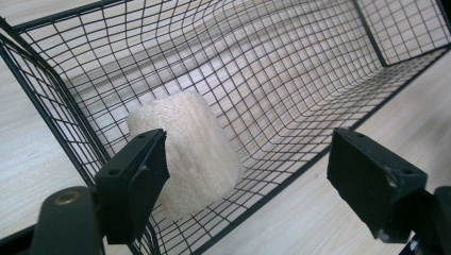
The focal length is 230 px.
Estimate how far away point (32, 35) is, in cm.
17.2
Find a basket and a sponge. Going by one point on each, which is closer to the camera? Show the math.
Basket: at (295, 66), depth ≈ 26.6 cm
Sponge: at (204, 164), depth ≈ 15.2 cm
Depths: 15.2 < 26.6
Closer: sponge
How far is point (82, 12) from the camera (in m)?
0.126
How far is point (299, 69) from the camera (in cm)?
26.8
